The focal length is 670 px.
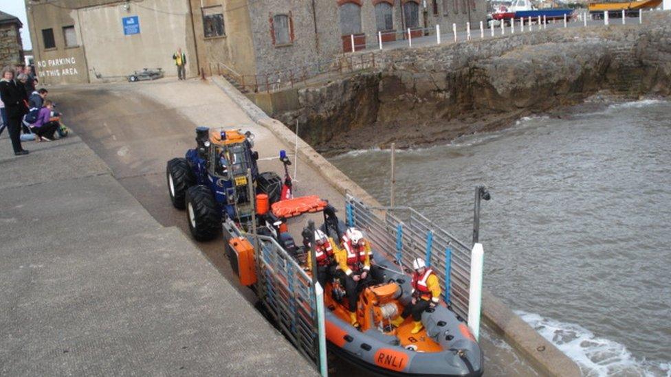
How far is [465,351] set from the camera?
6691mm

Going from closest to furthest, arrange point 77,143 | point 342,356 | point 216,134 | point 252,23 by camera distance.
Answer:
point 342,356
point 216,134
point 77,143
point 252,23

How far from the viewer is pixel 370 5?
97.4 feet

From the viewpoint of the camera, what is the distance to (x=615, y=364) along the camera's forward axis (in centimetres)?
904

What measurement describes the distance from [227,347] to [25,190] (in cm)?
676

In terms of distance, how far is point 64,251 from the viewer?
7996 mm

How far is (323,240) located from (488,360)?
2502 mm

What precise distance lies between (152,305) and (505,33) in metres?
27.2

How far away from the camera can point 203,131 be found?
11594mm

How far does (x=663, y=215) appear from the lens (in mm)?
14273

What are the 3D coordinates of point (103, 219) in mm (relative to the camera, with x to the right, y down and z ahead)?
(-3188, 425, 9180)

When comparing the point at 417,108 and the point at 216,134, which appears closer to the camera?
the point at 216,134

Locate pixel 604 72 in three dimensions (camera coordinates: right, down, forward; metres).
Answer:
(12.00, -5.18, 29.80)

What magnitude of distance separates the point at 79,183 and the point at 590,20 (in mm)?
32778

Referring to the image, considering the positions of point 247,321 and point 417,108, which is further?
point 417,108

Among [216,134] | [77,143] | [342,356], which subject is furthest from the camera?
[77,143]

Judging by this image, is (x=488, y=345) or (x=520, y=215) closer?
(x=488, y=345)

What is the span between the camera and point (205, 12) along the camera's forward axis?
2358 centimetres

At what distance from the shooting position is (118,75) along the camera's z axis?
25891 mm

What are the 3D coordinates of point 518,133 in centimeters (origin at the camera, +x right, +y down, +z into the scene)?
(646, -195, 2364)

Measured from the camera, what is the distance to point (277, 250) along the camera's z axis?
7.96 meters

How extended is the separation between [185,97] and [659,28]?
71.3ft

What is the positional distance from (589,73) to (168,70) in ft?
58.7
